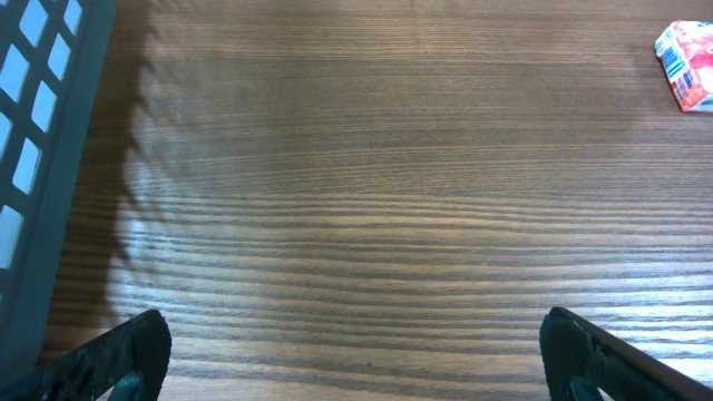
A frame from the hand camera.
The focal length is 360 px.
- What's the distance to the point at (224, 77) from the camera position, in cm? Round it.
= 27
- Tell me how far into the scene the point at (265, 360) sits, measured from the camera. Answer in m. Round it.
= 0.19
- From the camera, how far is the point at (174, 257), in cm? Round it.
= 21
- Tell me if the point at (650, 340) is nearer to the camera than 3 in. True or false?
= False
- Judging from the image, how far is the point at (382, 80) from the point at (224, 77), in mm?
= 120
